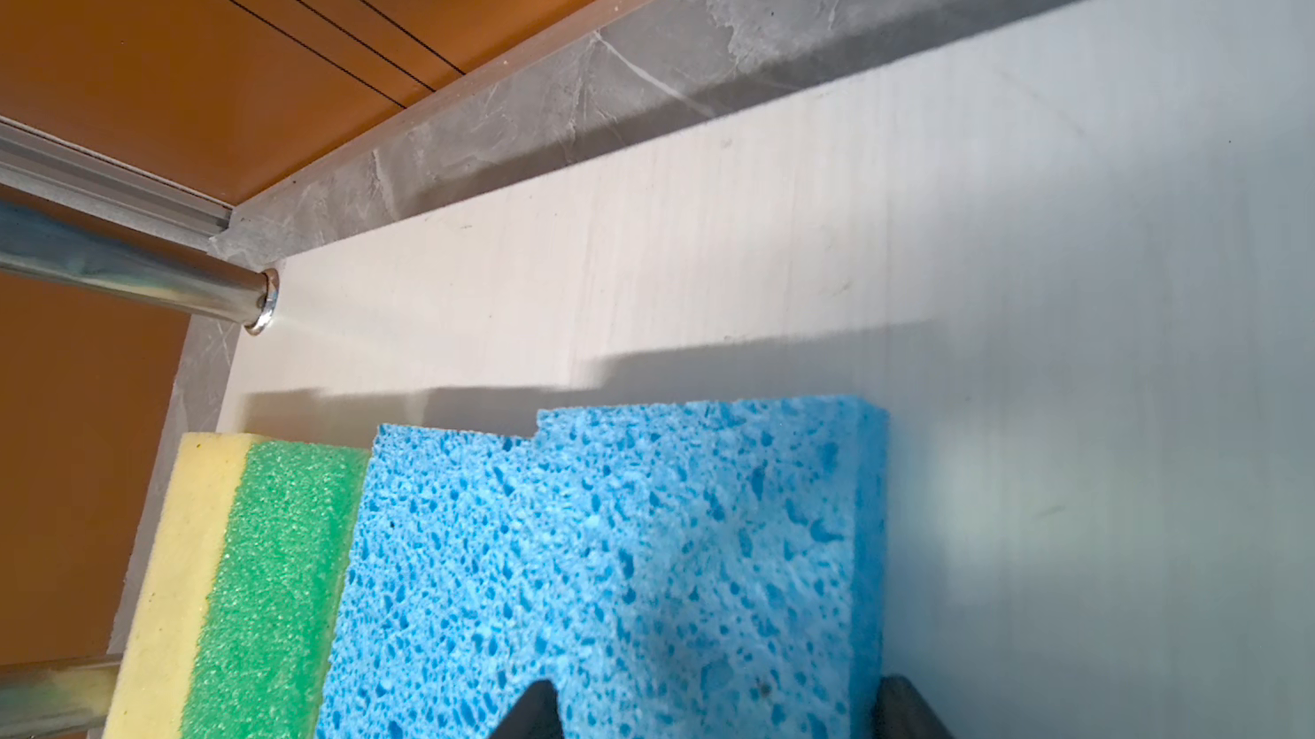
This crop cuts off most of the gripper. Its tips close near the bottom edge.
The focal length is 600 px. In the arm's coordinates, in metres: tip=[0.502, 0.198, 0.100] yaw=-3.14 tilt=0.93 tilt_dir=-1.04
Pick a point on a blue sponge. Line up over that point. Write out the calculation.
Blue sponge: pixel (645, 557)
Where the gripper would land: (725, 704)
Offset right in the image ~ -0.018 m
Offset up in the image ~ 0.021 m
Image right, in the arm's axes = (cos(yaw), sin(yaw)) = (cos(-3.14), sin(-3.14)) = (-1.000, -0.002)
Image up, in the arm's axes = (-sin(yaw), cos(yaw)) = (0.002, -1.000)
Move = offset right * image right + offset up * image up = -0.018 * (-1.000, -0.002) + 0.021 * (0.002, -1.000) = (0.018, -0.021) m
Target = tip + move = (0.502, 0.198) + (0.018, -0.021) = (0.520, 0.177) m
Distance to move = sqrt(0.018**2 + (-0.021)**2) = 0.028 m
Lined up before moving (within 0.02 m)? 0.028 >= 0.02, so no
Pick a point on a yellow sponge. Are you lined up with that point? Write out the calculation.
Yellow sponge: pixel (143, 723)
Where the gripper would land: (725, 704)
Offset right in the image ~ -0.242 m
Offset up in the image ~ -0.031 m
Image right, in the arm's axes = (cos(yaw), sin(yaw)) = (cos(-3.14), sin(-3.14)) = (-1.000, -0.002)
Image up, in the arm's axes = (-sin(yaw), cos(yaw)) = (0.002, -1.000)
Move = offset right * image right + offset up * image up = -0.242 * (-1.000, -0.002) + (-0.031) * (0.002, -1.000) = (0.242, 0.031) m
Target = tip + move = (0.502, 0.198) + (0.242, 0.031) = (0.744, 0.229) m
Distance to move = sqrt(0.242**2 + 0.031**2) = 0.244 m
Lined up (within 0.02 m)? 0.244 >= 0.02, so no
